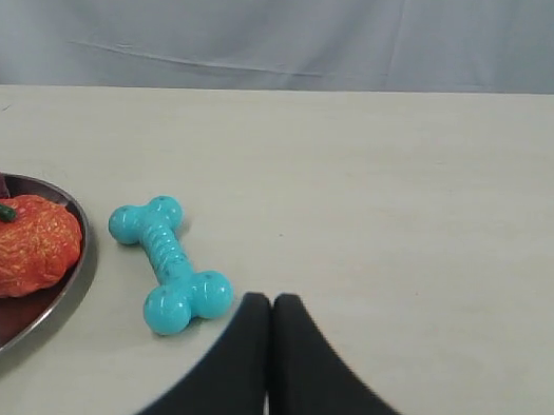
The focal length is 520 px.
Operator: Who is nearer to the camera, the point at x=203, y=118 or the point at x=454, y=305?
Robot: the point at x=454, y=305
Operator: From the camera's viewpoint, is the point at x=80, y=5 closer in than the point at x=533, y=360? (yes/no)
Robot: no
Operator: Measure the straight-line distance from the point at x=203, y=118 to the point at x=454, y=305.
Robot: approx. 37.5 centimeters
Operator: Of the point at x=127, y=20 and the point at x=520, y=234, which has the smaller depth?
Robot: the point at x=520, y=234
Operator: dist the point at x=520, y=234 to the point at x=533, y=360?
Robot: approx. 13.4 centimeters
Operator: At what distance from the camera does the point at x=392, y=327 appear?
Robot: approx. 35.5 centimeters
